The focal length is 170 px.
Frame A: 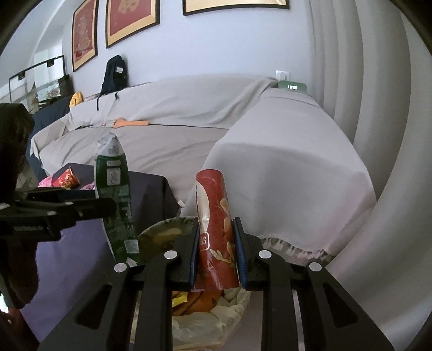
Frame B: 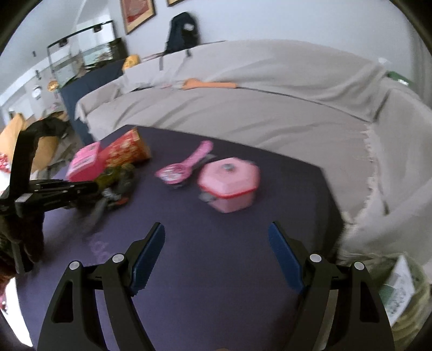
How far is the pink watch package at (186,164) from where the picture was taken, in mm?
244 millimeters.
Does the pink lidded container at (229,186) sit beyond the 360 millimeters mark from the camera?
no
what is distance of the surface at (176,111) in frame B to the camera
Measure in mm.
I'd say 580 millimeters.
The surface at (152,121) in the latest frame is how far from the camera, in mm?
It's roughly 554 millimeters from the lens.
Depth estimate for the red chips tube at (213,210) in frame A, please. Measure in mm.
The red chips tube at (213,210) in frame A sits about 99 millimeters away.
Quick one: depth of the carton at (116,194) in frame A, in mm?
Estimated at 140 millimeters.
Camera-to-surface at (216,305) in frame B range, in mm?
It's roughly 115 millimeters from the lens.
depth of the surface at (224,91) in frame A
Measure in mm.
I'd say 773 millimeters.
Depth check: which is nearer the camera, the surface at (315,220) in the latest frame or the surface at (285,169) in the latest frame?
Should be the surface at (315,220) in the latest frame.
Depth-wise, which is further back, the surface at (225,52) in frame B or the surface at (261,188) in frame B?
It's the surface at (225,52) in frame B.
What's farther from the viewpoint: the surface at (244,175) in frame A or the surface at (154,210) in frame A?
I'd go with the surface at (154,210) in frame A.
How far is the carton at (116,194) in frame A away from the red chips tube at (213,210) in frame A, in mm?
It comes to 103 millimeters.
